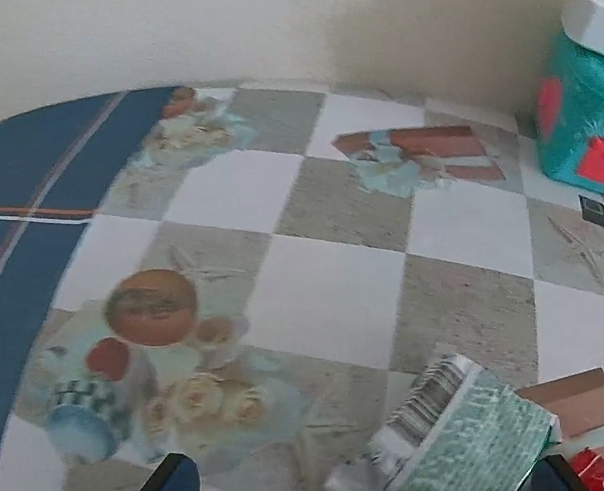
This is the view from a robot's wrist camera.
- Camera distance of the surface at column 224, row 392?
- That's 15.8 cm.
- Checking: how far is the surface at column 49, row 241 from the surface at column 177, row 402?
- Roughly 14.8 cm.
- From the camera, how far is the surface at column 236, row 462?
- Maybe 14.0 cm.
